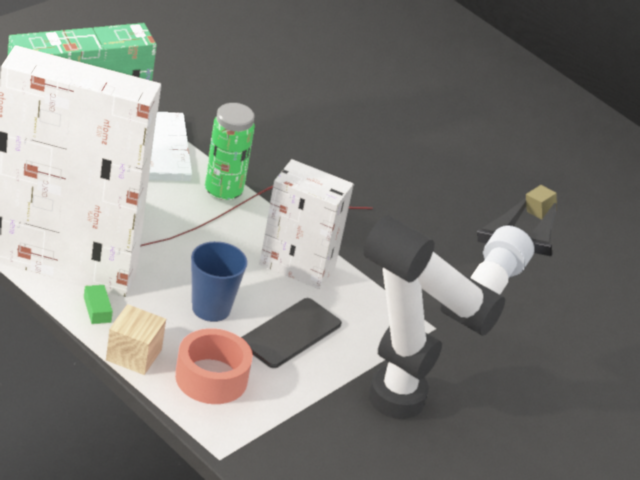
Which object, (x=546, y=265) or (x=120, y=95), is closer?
(x=120, y=95)

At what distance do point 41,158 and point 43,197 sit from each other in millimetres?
67

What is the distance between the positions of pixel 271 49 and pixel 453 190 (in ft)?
1.482

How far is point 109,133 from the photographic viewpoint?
2.519m

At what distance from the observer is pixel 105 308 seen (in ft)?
8.632

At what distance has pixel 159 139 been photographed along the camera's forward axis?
296.8cm

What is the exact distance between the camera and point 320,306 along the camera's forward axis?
8.958 feet

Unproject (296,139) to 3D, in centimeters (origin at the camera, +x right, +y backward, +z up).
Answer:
(-3.8, -305.2, 16.4)

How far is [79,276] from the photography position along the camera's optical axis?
2.685 meters

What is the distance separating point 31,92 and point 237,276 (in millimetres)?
385

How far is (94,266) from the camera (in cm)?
266.7

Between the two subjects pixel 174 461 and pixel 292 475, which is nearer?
pixel 292 475

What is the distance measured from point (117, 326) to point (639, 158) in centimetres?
105.2

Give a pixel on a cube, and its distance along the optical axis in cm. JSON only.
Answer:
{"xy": [540, 201], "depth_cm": 271.1}

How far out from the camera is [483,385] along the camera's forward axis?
105.07 inches

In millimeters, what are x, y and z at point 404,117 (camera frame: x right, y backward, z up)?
(142, -3150, 206)

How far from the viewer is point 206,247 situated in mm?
2668

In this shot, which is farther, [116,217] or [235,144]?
[235,144]
